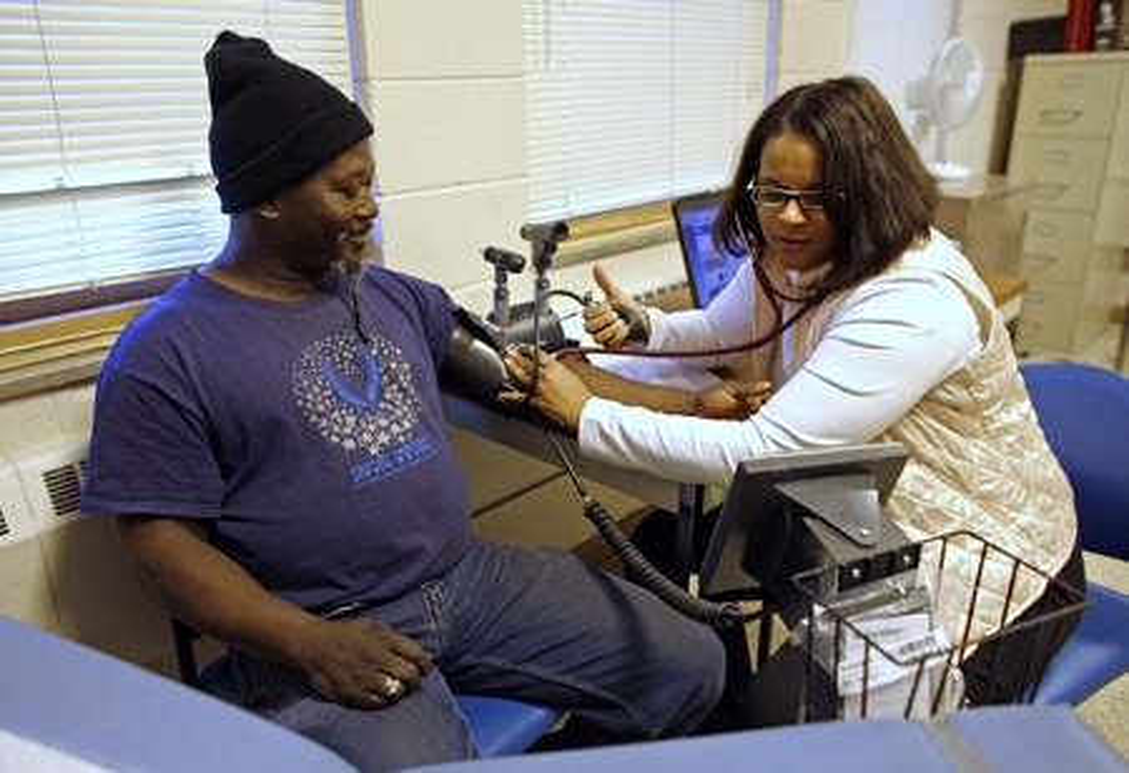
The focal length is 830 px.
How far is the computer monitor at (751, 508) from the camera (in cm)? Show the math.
Opposite edges: (698, 596), (898, 444)
Real span ≈ 19.7 cm
Apparent span = √((898 - 698)² + (596 - 444)²) = 251 px
Distance from the camera = focal length · real span / apparent span = 830 · 19.7 / 251 = 65.1 cm
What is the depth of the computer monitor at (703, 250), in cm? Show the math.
Opposite edges: (680, 198), (705, 306)
Real span ≈ 25.3 cm
Apparent span = √((705 - 680)² + (306 - 198)²) = 111 px
Distance from the camera = focal length · real span / apparent span = 830 · 25.3 / 111 = 189.2 cm
